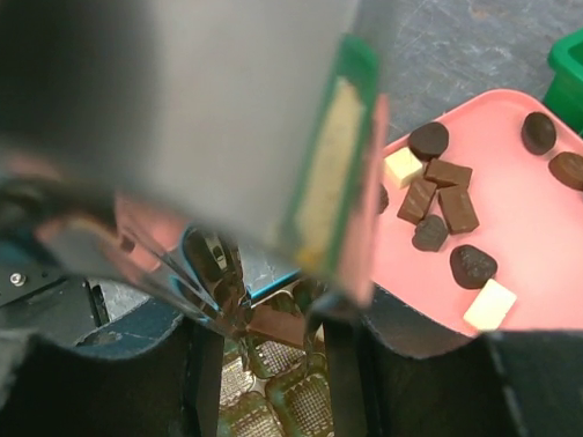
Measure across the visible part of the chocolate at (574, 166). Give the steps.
Real span ≈ 2.5 cm
Opposite edges: (562, 182), (582, 156)
Apparent span = √((582 - 562)² + (182 - 156)²) = 33 px
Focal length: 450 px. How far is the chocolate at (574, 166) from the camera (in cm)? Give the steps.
Distance from the camera = focal length × real span / apparent span = 450 × 2.5 / 33 = 34.1 cm
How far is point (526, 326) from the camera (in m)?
0.310
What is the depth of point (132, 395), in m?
0.048
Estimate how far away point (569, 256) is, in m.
0.331
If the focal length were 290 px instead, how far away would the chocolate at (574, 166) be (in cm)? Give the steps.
Distance from the camera = focal length × real span / apparent span = 290 × 2.5 / 33 = 22.0 cm
